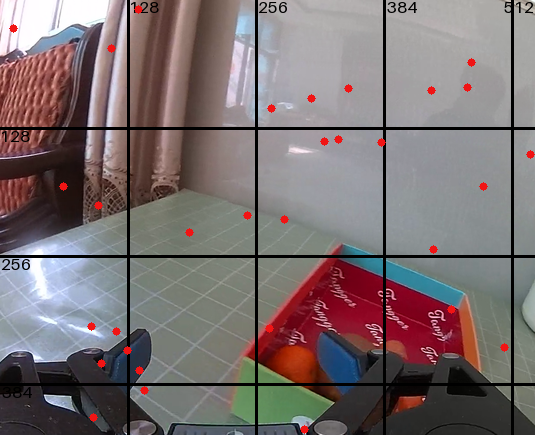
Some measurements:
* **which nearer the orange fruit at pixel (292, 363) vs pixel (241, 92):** orange fruit at pixel (292, 363)
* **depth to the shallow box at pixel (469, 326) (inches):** 10.1
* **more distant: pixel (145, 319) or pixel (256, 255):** pixel (256, 255)
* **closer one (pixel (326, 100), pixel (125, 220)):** pixel (125, 220)
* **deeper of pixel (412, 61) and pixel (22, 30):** pixel (22, 30)
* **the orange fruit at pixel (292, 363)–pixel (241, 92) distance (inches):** 21.4
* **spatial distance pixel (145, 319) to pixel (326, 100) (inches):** 18.5
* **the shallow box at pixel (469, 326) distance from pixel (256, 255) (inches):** 10.8
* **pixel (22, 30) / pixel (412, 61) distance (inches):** 70.6
